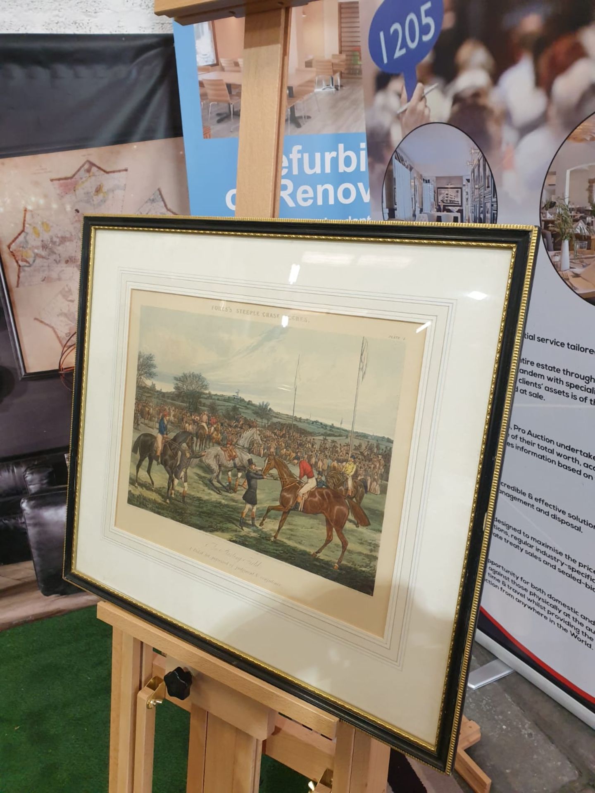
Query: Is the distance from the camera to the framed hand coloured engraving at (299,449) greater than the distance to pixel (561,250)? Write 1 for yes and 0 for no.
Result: 0
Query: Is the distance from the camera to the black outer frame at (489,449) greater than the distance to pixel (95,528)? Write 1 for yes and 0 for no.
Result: 0
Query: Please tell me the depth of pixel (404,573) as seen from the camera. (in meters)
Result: 0.928 meters
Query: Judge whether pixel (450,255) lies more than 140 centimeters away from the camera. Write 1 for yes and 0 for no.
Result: 0
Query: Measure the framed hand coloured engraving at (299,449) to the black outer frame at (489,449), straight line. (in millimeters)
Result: 281 millimeters
